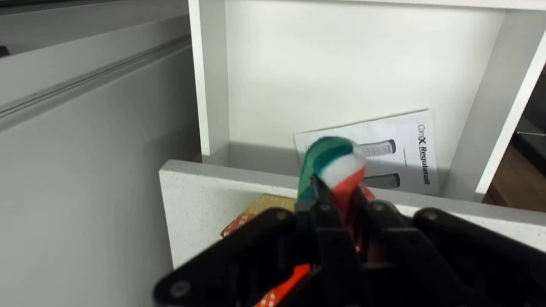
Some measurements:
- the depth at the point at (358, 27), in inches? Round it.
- About 17 in
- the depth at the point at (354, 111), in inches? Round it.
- About 19 in
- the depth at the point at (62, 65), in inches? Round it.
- About 14 in
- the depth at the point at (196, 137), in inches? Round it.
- About 28 in
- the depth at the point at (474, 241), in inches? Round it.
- About 4 in
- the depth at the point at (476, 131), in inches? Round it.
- About 16 in
